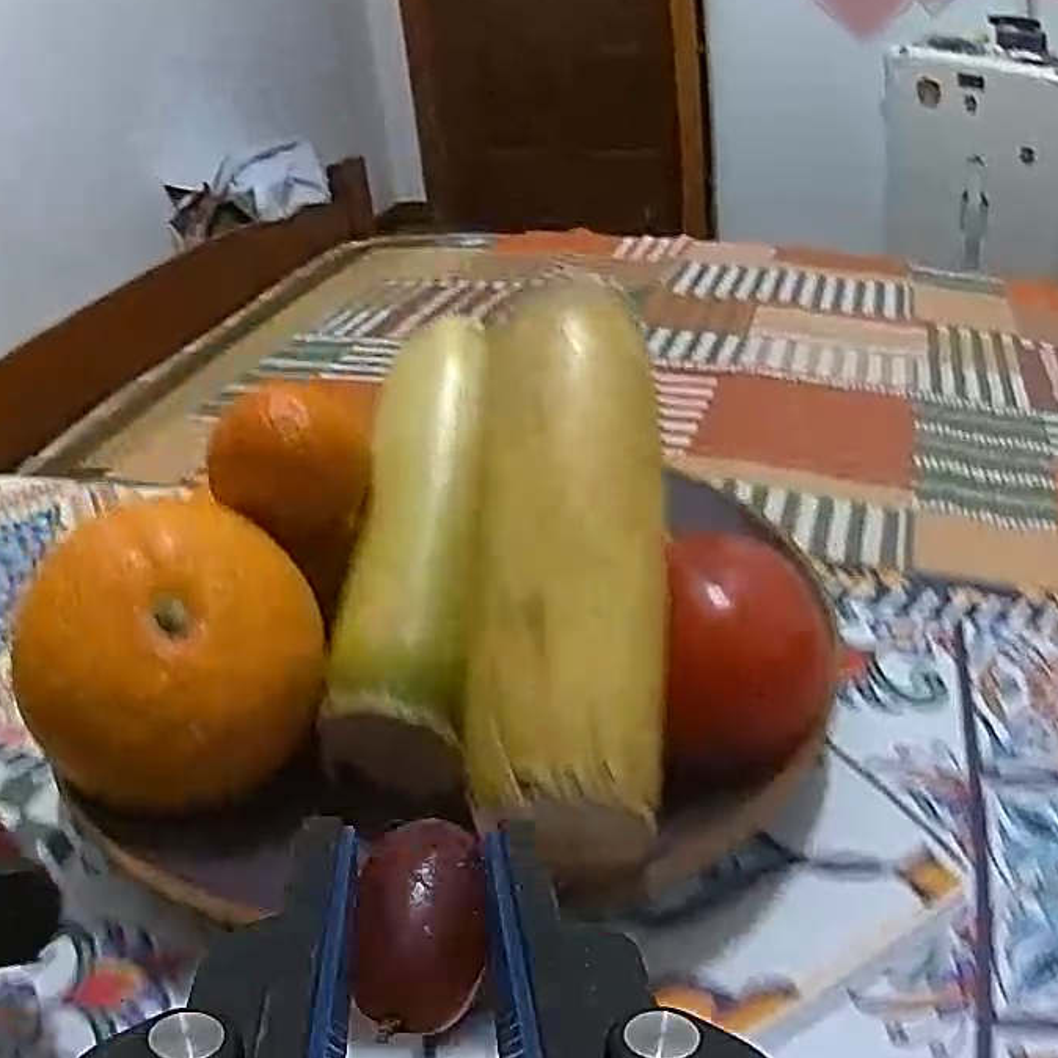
Set the gripper width for the long yellow fruit at (570, 614): how wide is it? Roughly is fine.
~3 centimetres
Say which is nearer to the lens: the long yellow fruit at (570, 614) or the dark brown plate.
The long yellow fruit
What's the z-distance of the red tomato at (752, 642) from the camera? Roughly is fine.
~18 centimetres
